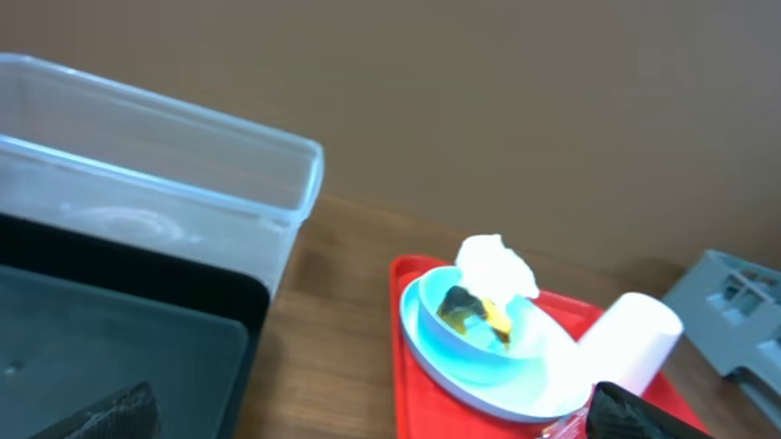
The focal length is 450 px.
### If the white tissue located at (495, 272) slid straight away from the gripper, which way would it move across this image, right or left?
Right.

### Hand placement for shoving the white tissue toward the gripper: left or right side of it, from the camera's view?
Right.

